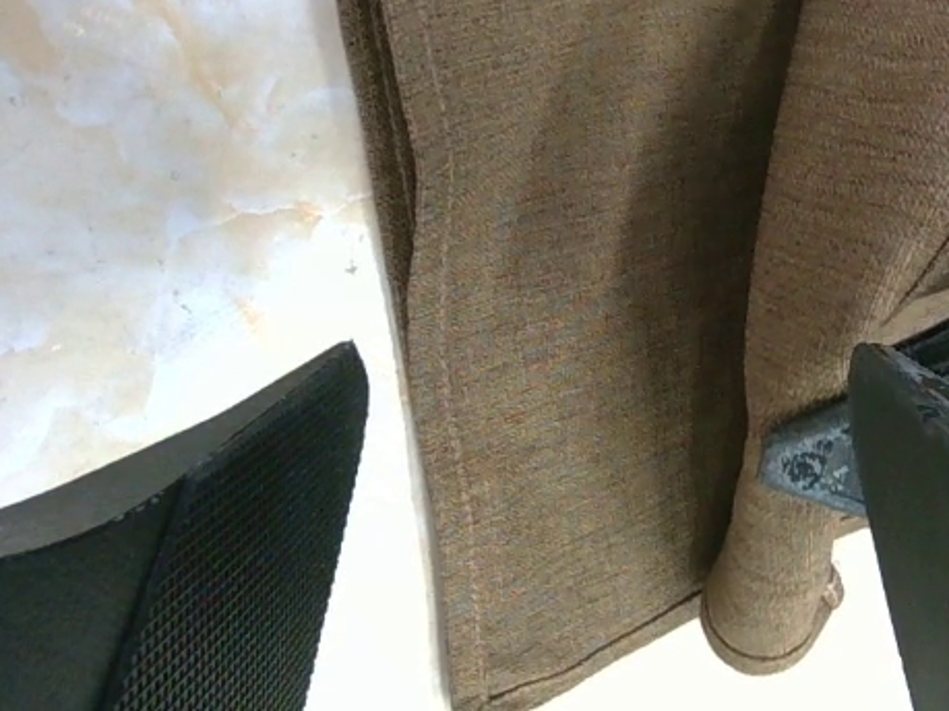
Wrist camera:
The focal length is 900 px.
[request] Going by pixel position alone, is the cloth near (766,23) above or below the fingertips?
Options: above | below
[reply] above
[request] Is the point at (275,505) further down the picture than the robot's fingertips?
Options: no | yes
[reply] yes
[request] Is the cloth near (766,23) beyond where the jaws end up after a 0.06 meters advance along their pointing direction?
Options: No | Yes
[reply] Yes
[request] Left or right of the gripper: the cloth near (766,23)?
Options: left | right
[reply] right
